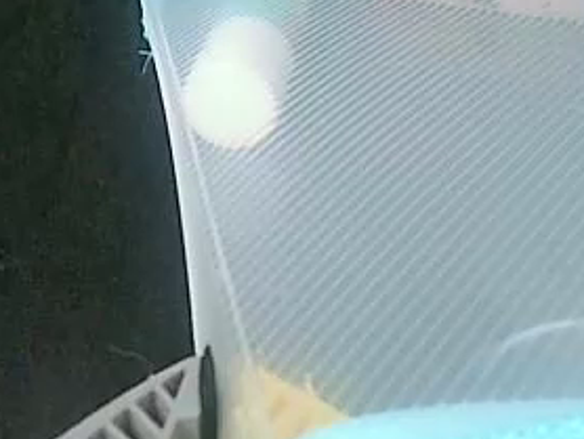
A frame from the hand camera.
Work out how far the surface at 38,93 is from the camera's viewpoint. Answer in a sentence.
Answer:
The camera's distance to the surface at 38,93 comes out to 27.6 cm.
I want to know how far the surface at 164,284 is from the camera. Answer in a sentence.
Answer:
From the lens, the surface at 164,284 is about 27.6 cm away.
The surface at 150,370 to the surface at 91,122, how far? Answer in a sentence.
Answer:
The distance from the surface at 150,370 to the surface at 91,122 is 7.3 cm.
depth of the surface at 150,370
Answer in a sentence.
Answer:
The estimated depth of the surface at 150,370 from the camera is 27.5 cm.
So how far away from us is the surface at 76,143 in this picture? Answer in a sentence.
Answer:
Seen from the camera, the surface at 76,143 lies at a depth of 27.6 cm.
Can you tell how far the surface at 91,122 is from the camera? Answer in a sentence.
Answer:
The depth of the surface at 91,122 is 27.6 cm.
